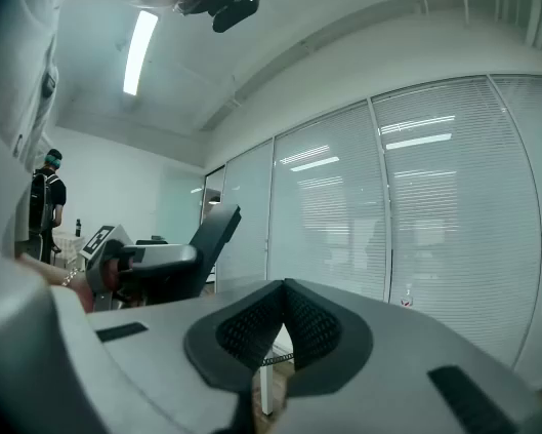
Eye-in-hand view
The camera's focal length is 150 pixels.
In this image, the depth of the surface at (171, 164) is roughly 280.1 cm.
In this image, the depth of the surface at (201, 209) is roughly 316.5 cm.
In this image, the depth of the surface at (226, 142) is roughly 262.9 cm.
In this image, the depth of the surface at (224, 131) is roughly 280.3 cm.
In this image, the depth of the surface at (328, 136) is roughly 123.0 cm.
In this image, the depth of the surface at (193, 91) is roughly 224.0 cm.
